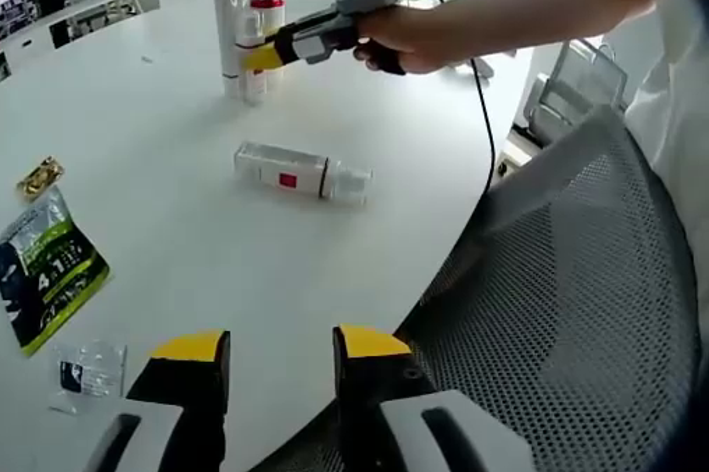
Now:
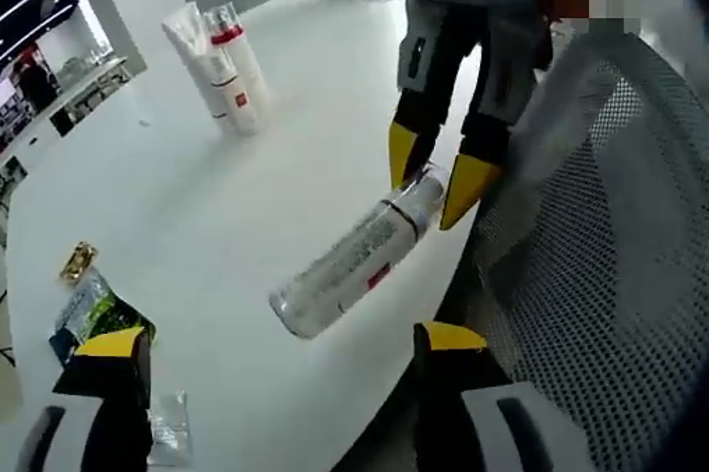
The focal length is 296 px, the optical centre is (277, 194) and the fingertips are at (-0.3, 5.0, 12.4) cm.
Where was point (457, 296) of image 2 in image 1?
[402, 328]
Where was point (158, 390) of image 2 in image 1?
[93, 334]
